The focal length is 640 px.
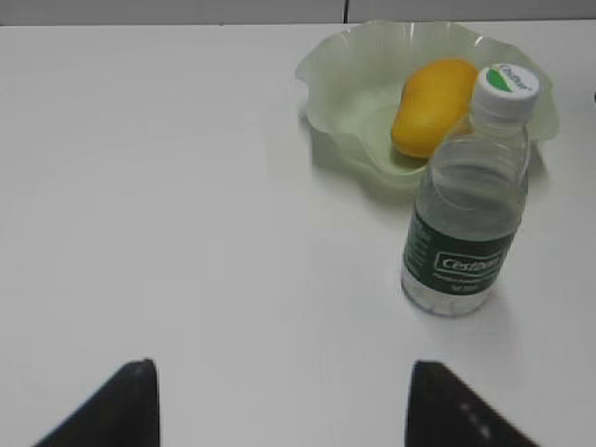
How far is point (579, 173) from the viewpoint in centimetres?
55.2

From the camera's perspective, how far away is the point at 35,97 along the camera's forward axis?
593mm

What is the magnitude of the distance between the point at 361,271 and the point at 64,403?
0.709 feet

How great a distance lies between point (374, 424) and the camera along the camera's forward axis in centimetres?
37.9

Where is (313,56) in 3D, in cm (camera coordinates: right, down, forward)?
(1.3, -14.3, 55.7)

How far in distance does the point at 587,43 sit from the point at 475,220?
16.83 inches

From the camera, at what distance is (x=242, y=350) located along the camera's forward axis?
410mm

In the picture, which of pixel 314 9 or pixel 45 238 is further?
pixel 314 9

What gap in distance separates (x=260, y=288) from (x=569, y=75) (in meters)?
0.408

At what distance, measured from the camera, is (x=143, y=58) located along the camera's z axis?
25.48 inches

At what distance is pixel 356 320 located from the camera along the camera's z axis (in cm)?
43.1

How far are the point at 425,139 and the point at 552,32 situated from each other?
0.297 metres

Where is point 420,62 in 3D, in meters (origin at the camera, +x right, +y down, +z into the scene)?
(0.114, -0.152, 0.616)

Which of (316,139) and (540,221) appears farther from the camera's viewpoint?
(316,139)

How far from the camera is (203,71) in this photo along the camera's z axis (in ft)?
2.088

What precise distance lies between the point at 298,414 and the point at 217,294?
0.105 metres

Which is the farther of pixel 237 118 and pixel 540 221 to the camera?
pixel 237 118

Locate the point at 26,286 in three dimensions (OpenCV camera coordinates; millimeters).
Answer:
(-187, 44, 437)

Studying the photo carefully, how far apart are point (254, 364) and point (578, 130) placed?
1.243ft

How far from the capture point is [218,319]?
1.397 feet

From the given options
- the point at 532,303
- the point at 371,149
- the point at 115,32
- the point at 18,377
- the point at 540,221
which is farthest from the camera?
the point at 115,32

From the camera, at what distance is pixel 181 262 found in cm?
46.0

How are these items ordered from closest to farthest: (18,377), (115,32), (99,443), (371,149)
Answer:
1. (99,443)
2. (18,377)
3. (371,149)
4. (115,32)
